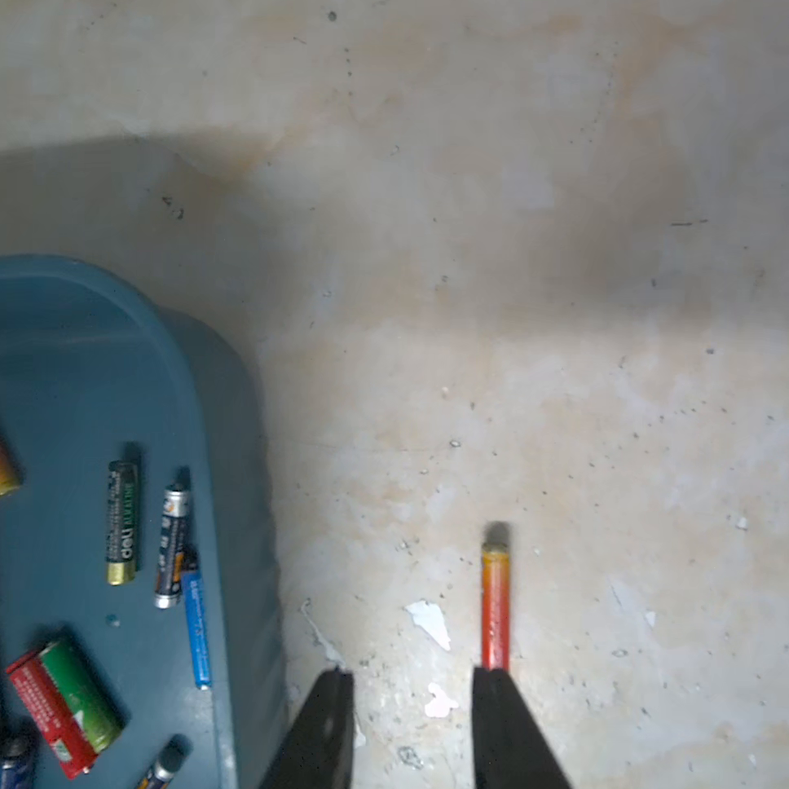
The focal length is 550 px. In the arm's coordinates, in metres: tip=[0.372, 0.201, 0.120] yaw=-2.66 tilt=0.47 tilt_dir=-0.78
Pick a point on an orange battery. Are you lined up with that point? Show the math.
Orange battery: pixel (495, 601)
Where the gripper would land: (435, 536)
Offset right in the picture ≈ 0.022 m
Offset up in the picture ≈ -0.018 m
Picture right, in the arm's axes = (cos(yaw), sin(yaw)) = (cos(-2.66), sin(-2.66)) = (-0.886, -0.463)
Picture up, in the arm's axes = (-sin(yaw), cos(yaw)) = (0.463, -0.886)
Move = offset right × picture right + offset up × picture up = 0.022 × (-0.886, -0.463) + (-0.018) × (0.463, -0.886) = (-0.028, 0.006) m
Goal = tip + move = (0.372, 0.201) + (-0.028, 0.006) = (0.344, 0.207) m
Distance to move = √((-0.028)² + 0.006²) = 0.029 m
Lined up (within 0.02 m)? 0.029 ≥ 0.02, so no
